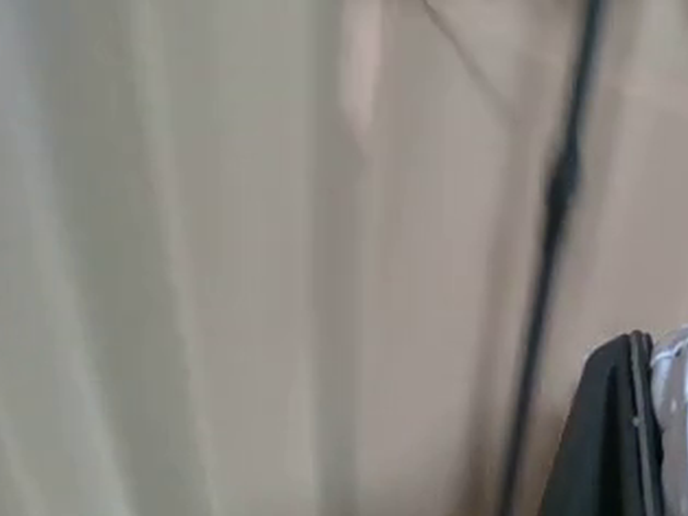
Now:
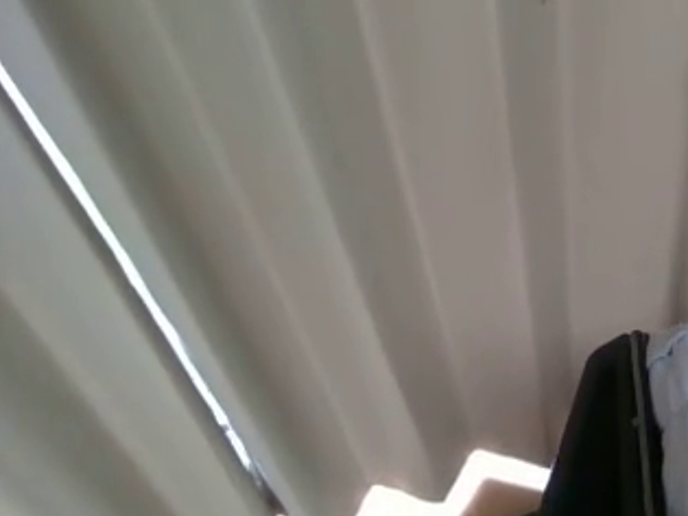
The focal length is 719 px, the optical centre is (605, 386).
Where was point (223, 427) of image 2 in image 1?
out of view
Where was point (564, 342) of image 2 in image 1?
[347, 501]
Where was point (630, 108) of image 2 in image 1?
[430, 272]
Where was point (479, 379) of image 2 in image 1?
out of view
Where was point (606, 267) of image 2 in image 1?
[397, 425]
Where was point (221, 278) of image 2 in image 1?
out of view
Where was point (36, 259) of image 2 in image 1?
out of view
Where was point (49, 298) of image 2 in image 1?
out of view
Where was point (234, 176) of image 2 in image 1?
out of view
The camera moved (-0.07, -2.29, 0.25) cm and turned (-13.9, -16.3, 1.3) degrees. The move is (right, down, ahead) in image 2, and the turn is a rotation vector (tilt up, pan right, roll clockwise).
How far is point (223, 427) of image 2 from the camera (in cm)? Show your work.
In image 1: out of view, so can't triangulate
Estimated depth ≈ 85.4 cm
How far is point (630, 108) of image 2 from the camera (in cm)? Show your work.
In image 1: (430, 272)
Lens distortion: small
Without the rotation = (430, 272) rotated by (13.9, 16.3, -1.3) degrees = (629, 89)
Disparity in y = 89 − 108 = -19 px
Pixels from centre = 89 − 386 = -297 px
Depth = (focal length × move down − pixels from centre × move ahead) / disparity = (719 × (-2.29) − (-297) × 0.25) / (-19) = (-1646.51 − (-74.25)) / (-19) = -1572.26 / (-19) = 82.8 cm
